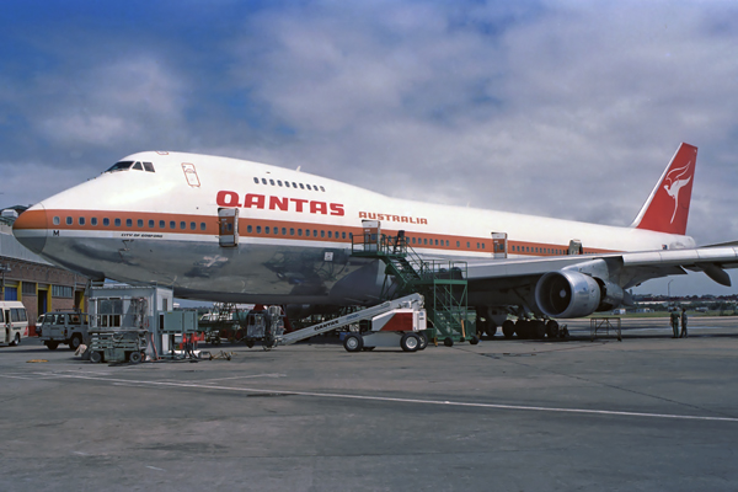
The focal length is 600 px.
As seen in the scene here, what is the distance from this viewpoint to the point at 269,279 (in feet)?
64.3

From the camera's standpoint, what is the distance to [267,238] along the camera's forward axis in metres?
19.1

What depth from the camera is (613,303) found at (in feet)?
72.1

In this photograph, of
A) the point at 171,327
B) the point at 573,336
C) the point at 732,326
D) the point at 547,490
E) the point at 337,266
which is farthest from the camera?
the point at 732,326

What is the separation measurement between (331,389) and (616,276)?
658 inches

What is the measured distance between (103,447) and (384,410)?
10.7 feet

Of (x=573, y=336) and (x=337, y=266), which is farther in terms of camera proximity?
(x=573, y=336)

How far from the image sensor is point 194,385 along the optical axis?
1028 cm

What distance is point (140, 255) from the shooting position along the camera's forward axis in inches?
681

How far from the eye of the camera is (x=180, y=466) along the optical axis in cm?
492

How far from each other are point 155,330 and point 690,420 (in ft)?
42.9

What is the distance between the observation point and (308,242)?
19984 mm

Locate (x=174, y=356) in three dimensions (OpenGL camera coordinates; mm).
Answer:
(-5138, -2902, -15859)

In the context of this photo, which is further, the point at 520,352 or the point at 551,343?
the point at 551,343

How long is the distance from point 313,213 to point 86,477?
16048 mm

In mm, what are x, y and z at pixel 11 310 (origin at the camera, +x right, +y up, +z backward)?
(-17258, -3119, -29062)

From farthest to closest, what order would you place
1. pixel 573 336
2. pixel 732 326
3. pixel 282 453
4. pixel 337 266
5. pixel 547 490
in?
1. pixel 732 326
2. pixel 573 336
3. pixel 337 266
4. pixel 282 453
5. pixel 547 490

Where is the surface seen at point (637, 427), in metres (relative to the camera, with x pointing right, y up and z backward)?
(2.80, -1.89, -6.28)

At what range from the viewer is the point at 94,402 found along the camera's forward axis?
8.37 meters

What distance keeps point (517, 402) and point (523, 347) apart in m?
11.7

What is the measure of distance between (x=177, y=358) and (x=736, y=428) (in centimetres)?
1315

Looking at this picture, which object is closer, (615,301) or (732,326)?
(615,301)

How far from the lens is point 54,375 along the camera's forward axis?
12250mm
